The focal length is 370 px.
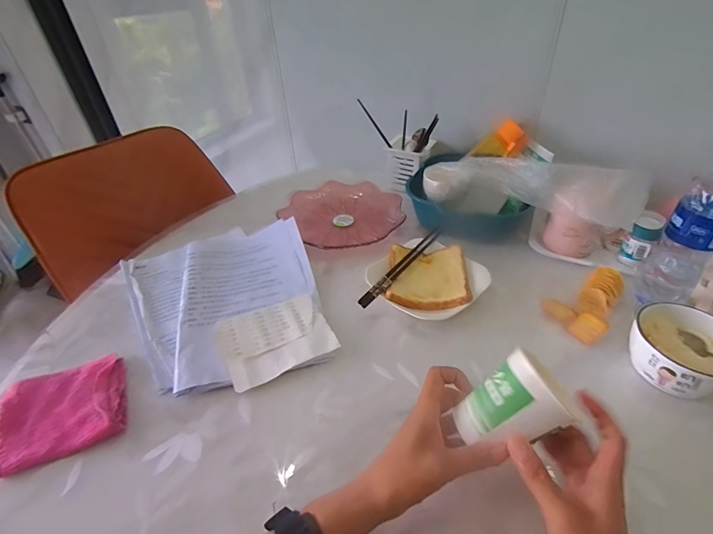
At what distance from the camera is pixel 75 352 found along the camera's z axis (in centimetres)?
51.7

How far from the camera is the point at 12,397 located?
43.4 centimetres

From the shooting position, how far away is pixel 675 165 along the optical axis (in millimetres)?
625

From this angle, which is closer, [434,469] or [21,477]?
[434,469]

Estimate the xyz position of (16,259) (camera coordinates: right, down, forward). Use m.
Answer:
(-1.373, -0.034, 1.583)

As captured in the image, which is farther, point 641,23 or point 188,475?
point 641,23

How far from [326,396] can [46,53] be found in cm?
156.3

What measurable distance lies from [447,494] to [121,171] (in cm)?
76.7

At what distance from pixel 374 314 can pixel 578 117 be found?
530 millimetres

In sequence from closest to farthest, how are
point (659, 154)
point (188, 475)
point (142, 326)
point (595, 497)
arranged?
1. point (595, 497)
2. point (188, 475)
3. point (142, 326)
4. point (659, 154)

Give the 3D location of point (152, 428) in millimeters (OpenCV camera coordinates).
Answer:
(-220, 174, 423)

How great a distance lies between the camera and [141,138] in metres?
0.765

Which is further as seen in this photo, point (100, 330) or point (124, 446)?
point (100, 330)

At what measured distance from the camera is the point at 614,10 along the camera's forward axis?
1.829ft

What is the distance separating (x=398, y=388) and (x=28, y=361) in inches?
18.40

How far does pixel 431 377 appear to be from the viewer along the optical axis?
13.87 inches

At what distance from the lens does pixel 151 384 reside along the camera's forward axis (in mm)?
457

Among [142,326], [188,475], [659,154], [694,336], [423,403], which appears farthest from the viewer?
[659,154]

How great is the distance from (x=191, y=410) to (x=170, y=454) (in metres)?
0.047

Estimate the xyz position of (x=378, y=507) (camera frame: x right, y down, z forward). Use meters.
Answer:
(0.018, 0.185, 0.293)

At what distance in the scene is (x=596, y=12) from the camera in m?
0.564

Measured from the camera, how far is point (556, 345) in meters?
0.471

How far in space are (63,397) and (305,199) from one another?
0.475 meters
